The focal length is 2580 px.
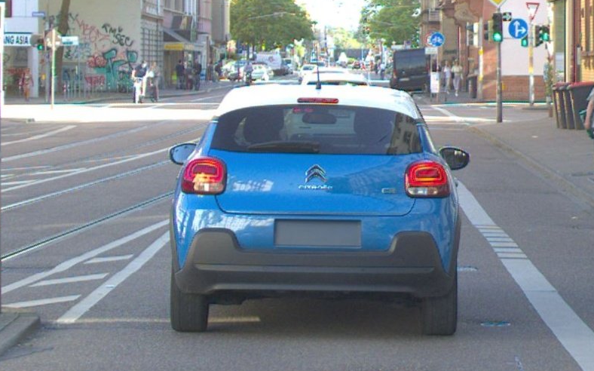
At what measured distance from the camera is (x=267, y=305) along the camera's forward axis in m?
15.1

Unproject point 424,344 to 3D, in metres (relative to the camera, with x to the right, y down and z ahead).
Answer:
(0.73, 0.90, 14.68)

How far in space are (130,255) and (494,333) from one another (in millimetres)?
6644

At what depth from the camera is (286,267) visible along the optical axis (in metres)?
14.3

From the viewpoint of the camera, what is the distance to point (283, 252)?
14.4 metres

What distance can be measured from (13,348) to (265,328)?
213 centimetres

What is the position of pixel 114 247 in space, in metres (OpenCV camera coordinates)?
(-1.59, 0.54, 22.71)

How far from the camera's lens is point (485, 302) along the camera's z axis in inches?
703

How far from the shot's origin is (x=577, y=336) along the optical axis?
604 inches

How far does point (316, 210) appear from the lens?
47.1ft

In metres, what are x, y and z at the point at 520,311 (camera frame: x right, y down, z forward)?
(1.49, 0.83, 17.17)

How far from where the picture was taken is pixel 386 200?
14.4 metres

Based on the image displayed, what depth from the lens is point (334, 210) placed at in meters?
14.4

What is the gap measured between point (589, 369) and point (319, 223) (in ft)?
5.91

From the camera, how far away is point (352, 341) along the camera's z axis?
48.9 feet
